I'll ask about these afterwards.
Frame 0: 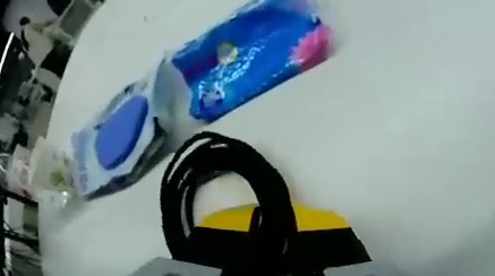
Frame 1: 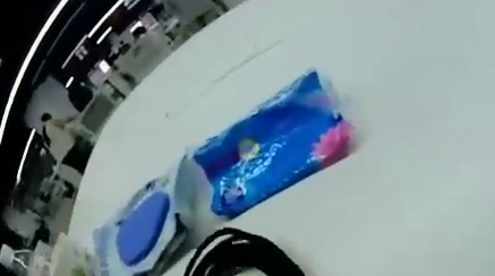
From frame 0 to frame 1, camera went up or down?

Up.

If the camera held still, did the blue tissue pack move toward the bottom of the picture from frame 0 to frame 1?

Yes.

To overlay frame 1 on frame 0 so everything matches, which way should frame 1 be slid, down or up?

Up.

